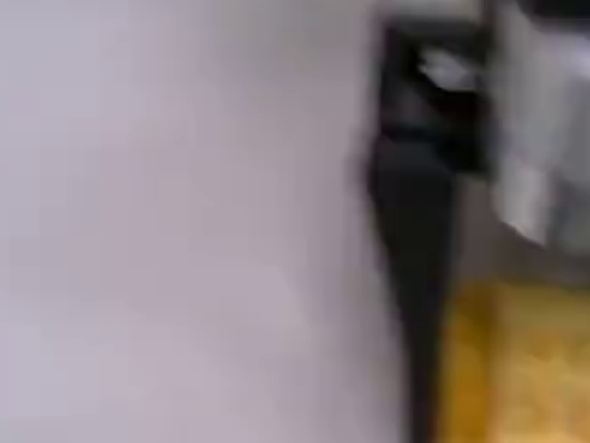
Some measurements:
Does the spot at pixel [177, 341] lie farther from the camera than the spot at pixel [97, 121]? No
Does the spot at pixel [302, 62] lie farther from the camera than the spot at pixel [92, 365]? Yes
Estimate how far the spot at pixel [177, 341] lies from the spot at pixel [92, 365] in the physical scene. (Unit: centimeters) 2.3cm
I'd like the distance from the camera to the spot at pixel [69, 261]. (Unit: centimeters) 22.0cm
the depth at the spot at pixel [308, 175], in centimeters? 22.5cm
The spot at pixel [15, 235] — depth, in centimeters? 22.6cm
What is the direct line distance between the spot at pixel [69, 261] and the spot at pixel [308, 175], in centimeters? 7.3cm
